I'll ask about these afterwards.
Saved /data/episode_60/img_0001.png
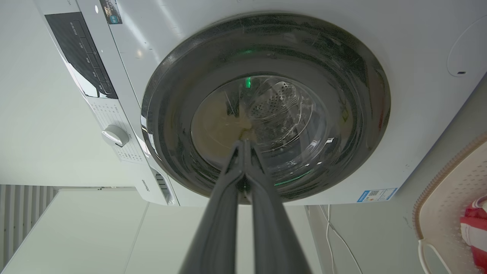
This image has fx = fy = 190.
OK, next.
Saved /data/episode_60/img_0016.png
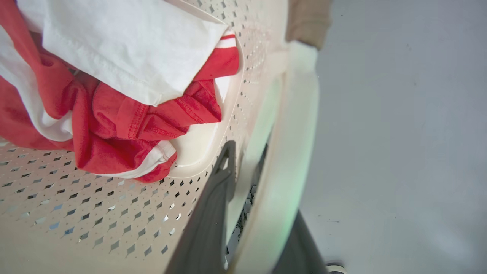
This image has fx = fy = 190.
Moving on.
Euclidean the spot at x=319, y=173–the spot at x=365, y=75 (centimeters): 26
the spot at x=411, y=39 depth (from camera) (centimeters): 42
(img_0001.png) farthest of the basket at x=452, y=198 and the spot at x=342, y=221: spot at x=342, y=221
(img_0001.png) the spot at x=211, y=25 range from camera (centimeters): 26
